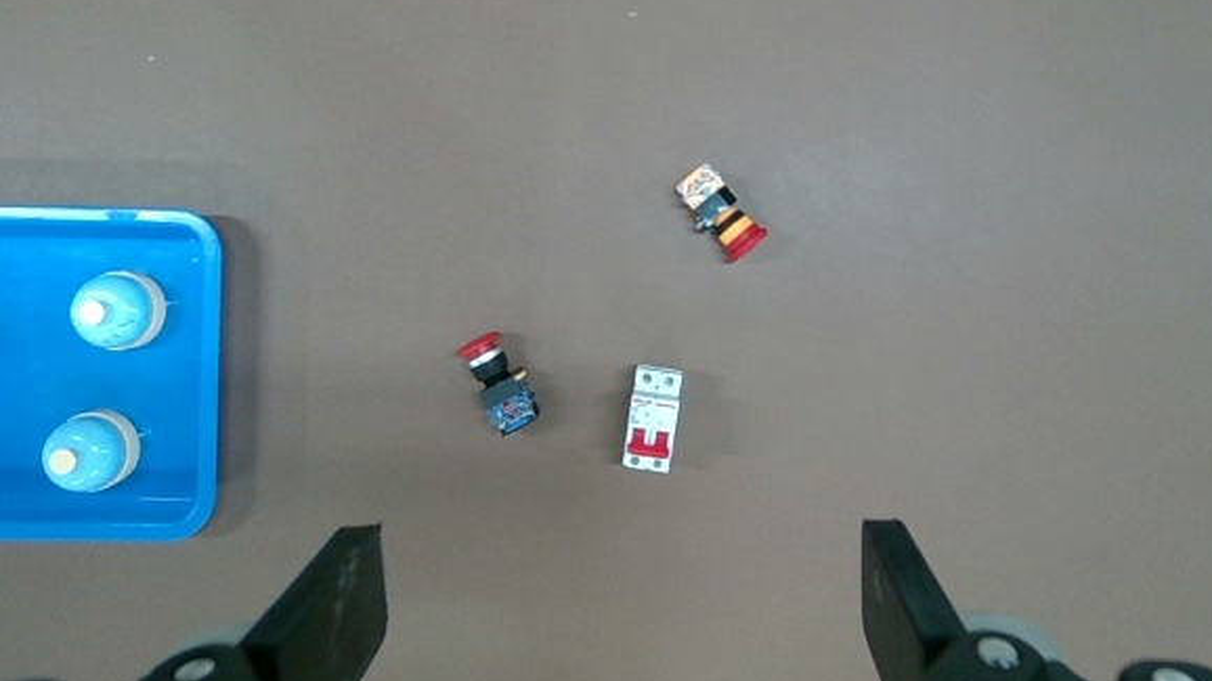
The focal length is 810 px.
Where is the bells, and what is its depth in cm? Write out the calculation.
Location: (118, 309)
Opposite edges: (118, 271), (118, 350)
Size in the image = 350 − 271 = 79 px
Physical size ≈ 6.3 cm
Depth = focal length × physical size / size in the image = 810 × 6.3 / 79 = 64.6 cm
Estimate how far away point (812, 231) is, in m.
0.668
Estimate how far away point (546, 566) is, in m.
0.664
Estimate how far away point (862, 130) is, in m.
0.669
